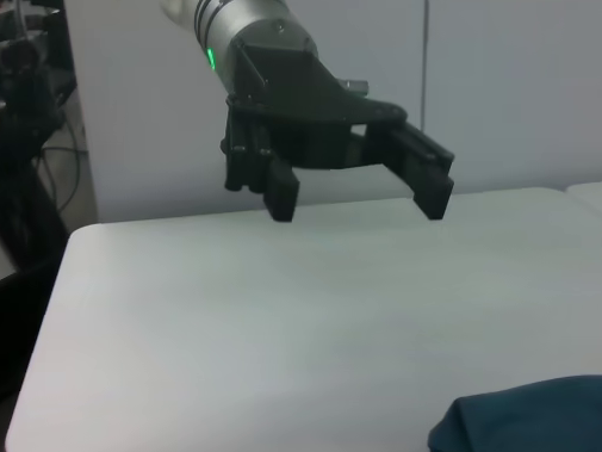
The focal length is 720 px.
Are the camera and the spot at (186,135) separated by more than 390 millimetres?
Yes

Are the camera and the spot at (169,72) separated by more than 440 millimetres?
Yes

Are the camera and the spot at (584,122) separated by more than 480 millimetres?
Yes

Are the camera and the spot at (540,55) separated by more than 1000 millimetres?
No

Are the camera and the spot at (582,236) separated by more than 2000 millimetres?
No

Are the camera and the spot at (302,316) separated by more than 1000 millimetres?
No

